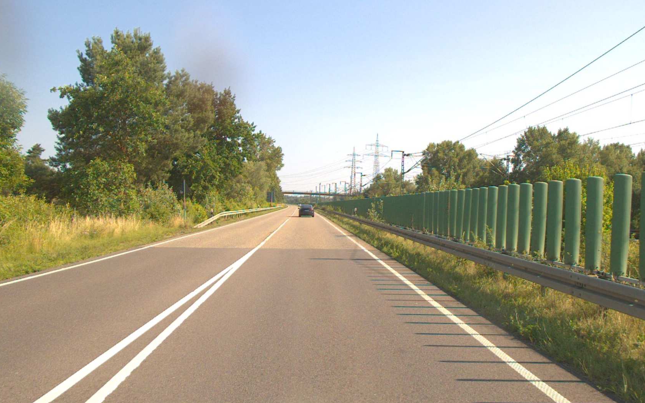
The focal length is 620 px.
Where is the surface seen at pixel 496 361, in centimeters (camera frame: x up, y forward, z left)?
(-155, 630, -177)

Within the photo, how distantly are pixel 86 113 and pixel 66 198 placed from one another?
4258 mm

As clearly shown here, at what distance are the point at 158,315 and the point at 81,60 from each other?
30166 millimetres

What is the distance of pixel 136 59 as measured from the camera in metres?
35.5

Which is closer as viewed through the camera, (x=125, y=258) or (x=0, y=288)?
(x=0, y=288)

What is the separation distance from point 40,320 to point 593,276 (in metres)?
7.02

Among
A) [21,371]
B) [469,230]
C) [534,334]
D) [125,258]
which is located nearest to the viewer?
[21,371]

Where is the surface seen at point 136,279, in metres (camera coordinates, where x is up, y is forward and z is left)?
(-1.48, 12.36, 3.70)

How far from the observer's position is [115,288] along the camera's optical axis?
36.4 feet

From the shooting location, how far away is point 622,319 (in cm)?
734

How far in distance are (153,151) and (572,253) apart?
32019 millimetres

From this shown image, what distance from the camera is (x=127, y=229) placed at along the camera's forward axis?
27.4 meters

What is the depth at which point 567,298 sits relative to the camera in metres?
8.93

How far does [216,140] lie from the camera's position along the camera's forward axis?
63.2m

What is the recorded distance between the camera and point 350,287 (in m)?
11.6

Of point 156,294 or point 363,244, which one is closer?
point 156,294

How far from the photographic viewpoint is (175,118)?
34.4 m

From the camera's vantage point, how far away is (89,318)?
8.18m

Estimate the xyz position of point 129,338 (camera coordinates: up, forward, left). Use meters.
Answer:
(-1.46, 6.95, 2.16)

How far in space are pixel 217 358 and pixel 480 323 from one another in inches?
143

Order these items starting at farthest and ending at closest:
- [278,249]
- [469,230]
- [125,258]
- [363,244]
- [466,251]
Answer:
1. [363,244]
2. [278,249]
3. [125,258]
4. [469,230]
5. [466,251]

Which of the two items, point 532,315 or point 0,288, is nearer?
point 532,315

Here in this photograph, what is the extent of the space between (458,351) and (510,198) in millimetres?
5644
